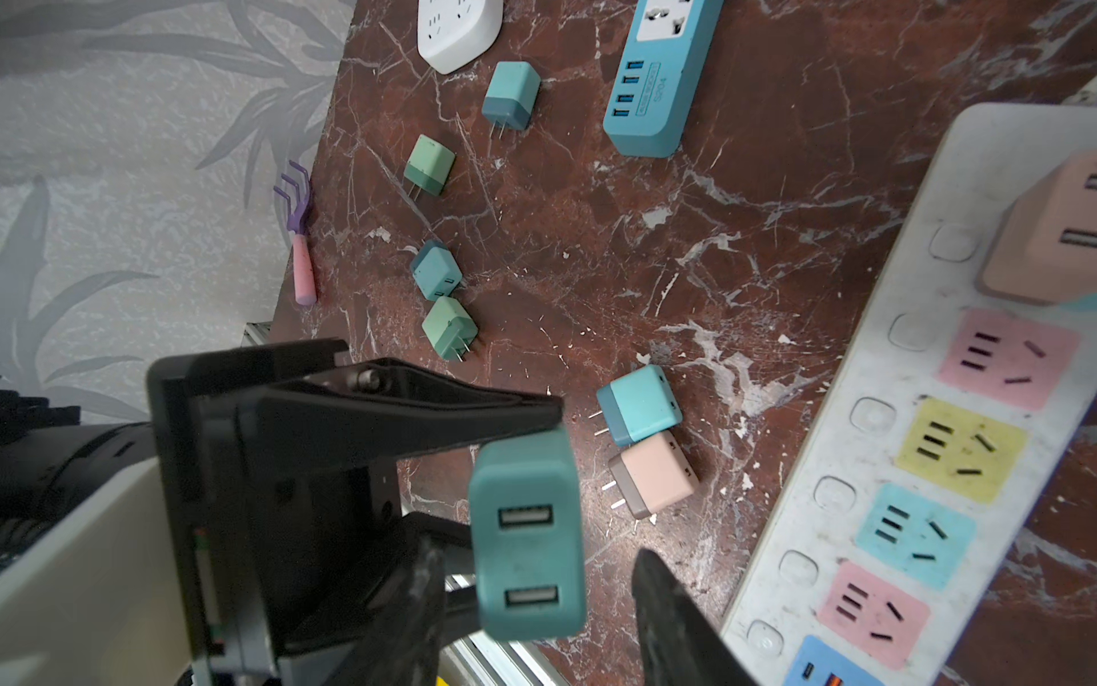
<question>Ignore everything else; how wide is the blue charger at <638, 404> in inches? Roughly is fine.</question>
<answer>2</answer>
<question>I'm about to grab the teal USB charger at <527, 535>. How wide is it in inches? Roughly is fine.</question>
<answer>1</answer>
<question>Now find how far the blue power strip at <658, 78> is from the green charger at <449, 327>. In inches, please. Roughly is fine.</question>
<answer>10</answer>
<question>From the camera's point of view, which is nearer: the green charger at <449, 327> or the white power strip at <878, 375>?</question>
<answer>white power strip</answer>
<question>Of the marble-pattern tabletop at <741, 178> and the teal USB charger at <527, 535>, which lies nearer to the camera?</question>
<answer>teal USB charger</answer>
